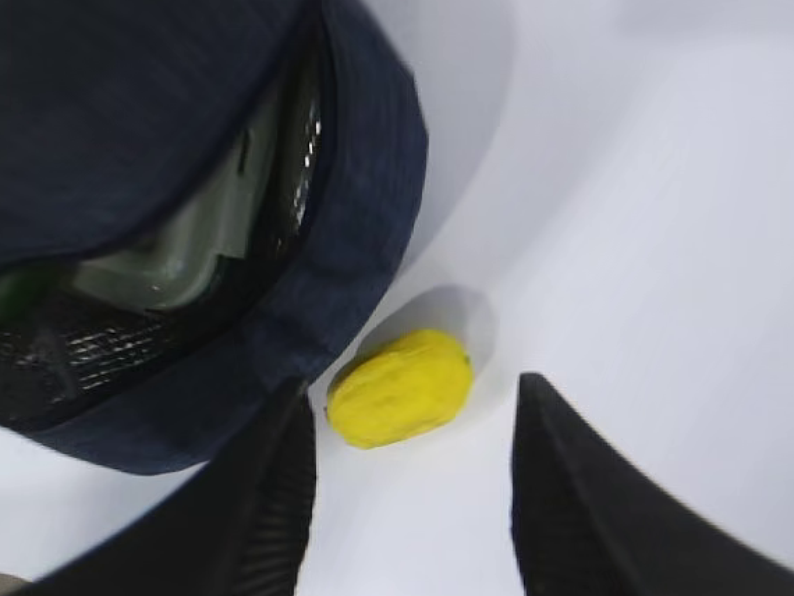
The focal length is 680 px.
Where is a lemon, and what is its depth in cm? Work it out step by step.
Pixel: (408, 389)
Edges: (332, 425), (467, 358)
Apparent size = √((467 − 332)² + (425 − 358)²) = 151 px
Real size ≈ 7.0 cm
Depth = focal length × real size ÷ apparent size = 680 × 7.0 ÷ 151 = 31.5 cm
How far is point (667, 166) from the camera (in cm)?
33.3
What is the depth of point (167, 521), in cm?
7.5
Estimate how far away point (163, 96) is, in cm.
19.3
